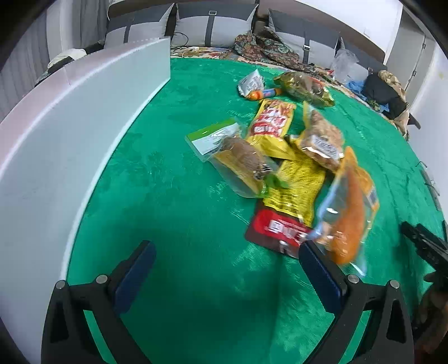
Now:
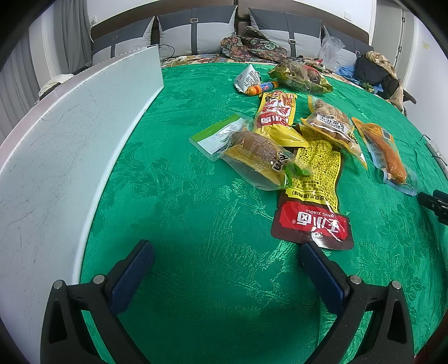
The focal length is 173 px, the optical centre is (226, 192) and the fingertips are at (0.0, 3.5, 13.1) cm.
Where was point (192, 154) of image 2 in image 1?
[185, 152]
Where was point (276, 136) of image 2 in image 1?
[265, 146]
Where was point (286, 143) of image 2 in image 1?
[274, 154]
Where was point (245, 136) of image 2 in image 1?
[235, 143]
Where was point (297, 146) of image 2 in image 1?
[284, 158]
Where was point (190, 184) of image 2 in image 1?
[179, 180]
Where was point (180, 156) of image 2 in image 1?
[174, 152]
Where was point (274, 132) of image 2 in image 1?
[264, 142]
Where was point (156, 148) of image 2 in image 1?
[153, 141]
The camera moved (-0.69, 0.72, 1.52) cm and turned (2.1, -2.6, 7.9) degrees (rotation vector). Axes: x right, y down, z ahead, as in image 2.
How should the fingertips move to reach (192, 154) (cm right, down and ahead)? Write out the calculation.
Same point in image 1: (185, 152)
Lens distortion: small
With the camera's turn undone = (185, 152) rotated by (-2.1, 2.6, -7.9) degrees = (189, 164)
Parallax in y = 164 - 154 = 10 px
Pixels from centre = 164 - 192 = -28 px
Depth = (focal length × move down - pixels from centre × move ahead) / parallax = (173 × 0.72 - (-28) × 1.52) / 10 = (124.56 - (-42.56)) / 10 = 167.12 / 10 = 16.7 cm
Right of the camera = (x - centre x) × depth / focal length = (192 - 226) × 16.7 / 173 = -3.3 cm
Down from the camera = (y - centre y) × depth / focal length = (154 - 192) × 16.7 / 173 = -3.7 cm
Offset = (right, down, depth) - fingertips = (-3.3, -3.7, 16.7) - (0.0, 3.5, 13.1) = (-3.3, -7.2, 3.6) cm
Between the fingers? no
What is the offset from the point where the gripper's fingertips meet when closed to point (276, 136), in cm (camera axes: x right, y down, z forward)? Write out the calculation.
Same point in image 1: (265, 146)
Lens distortion: too large to triangulate
Depth ≈ 16.0 cm
Right of the camera ≈ 5.0 cm
Down from the camera ≈ -5.6 cm
Offset = (right, down, depth) - fingertips = (5.0, -5.6, 16.0) - (0.0, 3.5, 13.1) = (5.0, -9.1, 2.9) cm
Between the fingers? no
